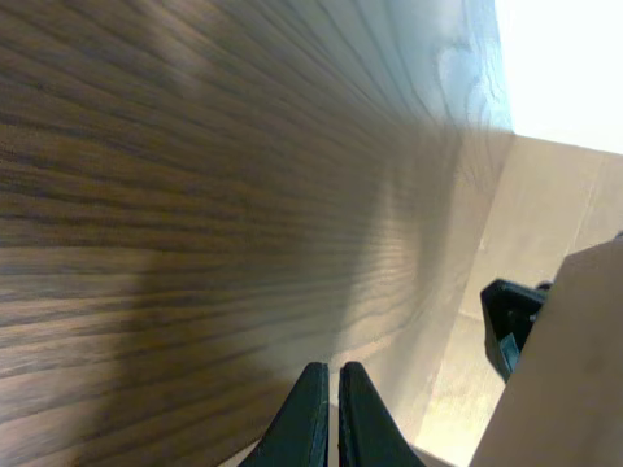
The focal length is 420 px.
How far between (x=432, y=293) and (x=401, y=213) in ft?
0.847

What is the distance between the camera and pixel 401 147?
0.272 m

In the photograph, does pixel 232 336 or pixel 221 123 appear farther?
pixel 232 336

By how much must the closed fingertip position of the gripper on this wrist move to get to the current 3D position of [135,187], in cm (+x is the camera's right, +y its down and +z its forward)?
(-4.7, -4.5, 1.2)

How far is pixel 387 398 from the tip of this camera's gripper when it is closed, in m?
0.436

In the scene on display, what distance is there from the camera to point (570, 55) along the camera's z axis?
1.533 feet

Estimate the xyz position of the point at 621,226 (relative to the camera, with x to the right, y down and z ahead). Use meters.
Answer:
(0.593, -0.014, 0.772)

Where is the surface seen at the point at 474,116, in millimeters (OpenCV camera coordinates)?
(174, -125, 440)

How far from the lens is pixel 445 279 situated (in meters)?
0.608

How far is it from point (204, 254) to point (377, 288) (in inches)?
7.98

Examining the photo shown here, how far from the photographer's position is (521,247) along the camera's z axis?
2.718ft

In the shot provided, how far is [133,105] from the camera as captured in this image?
10.0 centimetres

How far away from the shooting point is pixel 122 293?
114 millimetres

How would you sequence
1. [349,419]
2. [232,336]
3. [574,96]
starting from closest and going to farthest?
[349,419] → [232,336] → [574,96]

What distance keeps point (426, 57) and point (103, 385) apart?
245 millimetres

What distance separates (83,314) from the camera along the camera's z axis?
105 mm

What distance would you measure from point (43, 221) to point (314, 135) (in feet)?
0.355

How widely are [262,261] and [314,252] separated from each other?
43 mm

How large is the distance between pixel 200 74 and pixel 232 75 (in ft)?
0.043

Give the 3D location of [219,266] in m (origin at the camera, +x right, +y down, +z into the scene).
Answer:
(-0.031, 0.011, 0.146)

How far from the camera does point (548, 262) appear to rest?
0.817 metres

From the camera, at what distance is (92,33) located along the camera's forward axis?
87mm

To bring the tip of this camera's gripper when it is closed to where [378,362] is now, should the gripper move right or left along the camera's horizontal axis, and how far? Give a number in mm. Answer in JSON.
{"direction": "right", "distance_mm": 60}

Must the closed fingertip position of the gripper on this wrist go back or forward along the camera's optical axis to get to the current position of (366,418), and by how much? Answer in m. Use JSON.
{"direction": "back", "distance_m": 0.029}

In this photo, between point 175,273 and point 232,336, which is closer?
point 175,273

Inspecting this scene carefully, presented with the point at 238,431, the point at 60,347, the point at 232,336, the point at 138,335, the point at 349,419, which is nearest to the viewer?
the point at 349,419

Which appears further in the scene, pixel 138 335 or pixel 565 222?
pixel 565 222
